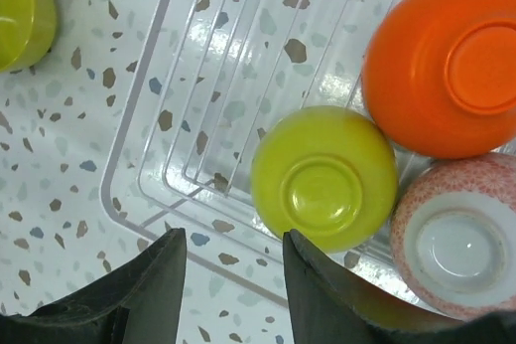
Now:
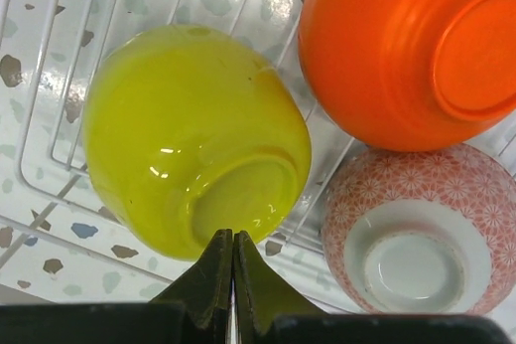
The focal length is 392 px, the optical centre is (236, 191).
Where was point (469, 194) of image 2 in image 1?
[506, 184]
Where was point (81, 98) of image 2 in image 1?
[208, 136]
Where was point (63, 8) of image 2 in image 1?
[202, 78]
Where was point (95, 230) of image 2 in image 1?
[208, 239]
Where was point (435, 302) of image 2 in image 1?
[485, 278]
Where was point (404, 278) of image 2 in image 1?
[453, 256]
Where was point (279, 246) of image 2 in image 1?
[357, 257]
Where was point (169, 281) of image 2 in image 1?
[261, 289]
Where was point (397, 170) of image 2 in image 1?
[444, 172]
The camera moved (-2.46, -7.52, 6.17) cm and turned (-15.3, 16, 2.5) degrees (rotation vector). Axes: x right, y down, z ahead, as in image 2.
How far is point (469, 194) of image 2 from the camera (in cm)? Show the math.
In image 1: (506, 184)
Lens distortion: small
Without the rotation = (506, 184) rotated by (15.3, -16, -2.5) degrees = (372, 75)
Shift in y = 75 - 194 = -119 px
Pixels from centre = 75 - 191 = -116 px
Depth = (focal length · move down - pixels from centre · move ahead) / shift = (392 · (-7.52) - (-116) · 6.17) / (-119) = (-2947.84 - (-715.72)) / (-119) = -2232.12 / (-119) = 18.8 cm
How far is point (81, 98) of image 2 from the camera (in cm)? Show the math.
In image 1: (208, 136)
Lens distortion: small
Without the rotation = (208, 136) rotated by (15.3, -16, -2.5) degrees = (79, 18)
Shift in y = 18 - 98 = -80 px
Pixels from centre = 18 - 191 = -173 px
Depth = (focal length · move down - pixels from centre · move ahead) / shift = (392 · (-7.52) - (-173) · 6.17) / (-80) = (-2947.84 - (-1067.41)) / (-80) = -1880.43 / (-80) = 23.5 cm
